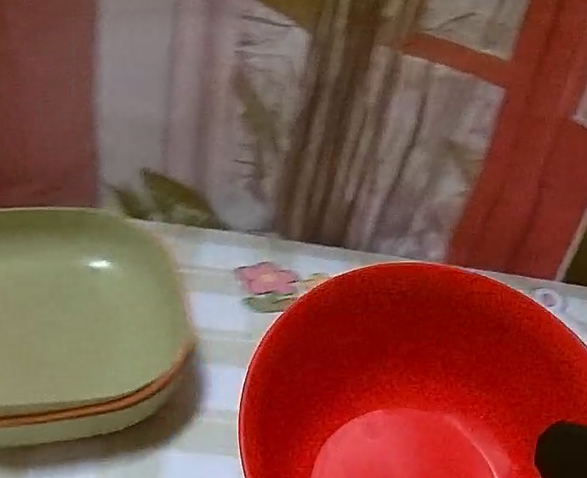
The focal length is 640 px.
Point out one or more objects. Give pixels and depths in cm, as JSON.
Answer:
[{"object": "red bowl", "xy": [431, 428], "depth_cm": 18.8}]

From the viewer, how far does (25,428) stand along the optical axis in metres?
0.235

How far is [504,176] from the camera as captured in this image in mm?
465

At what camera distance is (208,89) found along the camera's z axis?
0.429m

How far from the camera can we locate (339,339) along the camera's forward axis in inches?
6.95

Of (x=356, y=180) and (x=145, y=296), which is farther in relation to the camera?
(x=356, y=180)

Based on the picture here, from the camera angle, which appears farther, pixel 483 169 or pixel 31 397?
pixel 483 169

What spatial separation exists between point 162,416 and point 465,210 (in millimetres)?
300

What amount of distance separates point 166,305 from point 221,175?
178mm

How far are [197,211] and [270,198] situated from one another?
0.196 ft

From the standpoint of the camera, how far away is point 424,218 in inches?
19.46

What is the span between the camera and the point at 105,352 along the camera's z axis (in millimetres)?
309

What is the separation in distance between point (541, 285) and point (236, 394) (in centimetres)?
28.4

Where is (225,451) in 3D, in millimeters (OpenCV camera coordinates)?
(-32, 98, 281)

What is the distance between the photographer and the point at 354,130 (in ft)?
1.487

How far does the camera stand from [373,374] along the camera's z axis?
0.185 metres

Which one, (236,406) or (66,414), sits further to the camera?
(236,406)

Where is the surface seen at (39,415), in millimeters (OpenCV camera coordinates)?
(-106, 69, 236)
